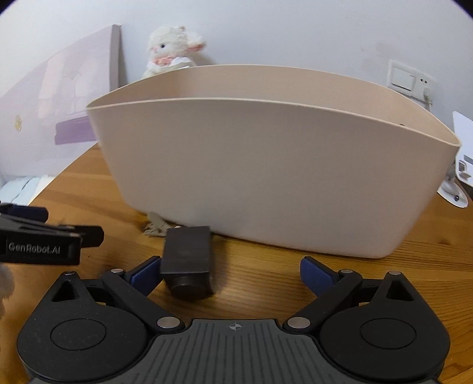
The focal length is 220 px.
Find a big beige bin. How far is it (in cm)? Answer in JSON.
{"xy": [266, 165], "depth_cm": 11.2}
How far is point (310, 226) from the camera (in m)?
0.136
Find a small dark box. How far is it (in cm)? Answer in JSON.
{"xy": [187, 257], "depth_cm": 13.4}
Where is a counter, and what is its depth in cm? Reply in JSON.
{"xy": [266, 275], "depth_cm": 15.6}
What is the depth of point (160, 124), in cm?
11.3
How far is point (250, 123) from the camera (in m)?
0.098
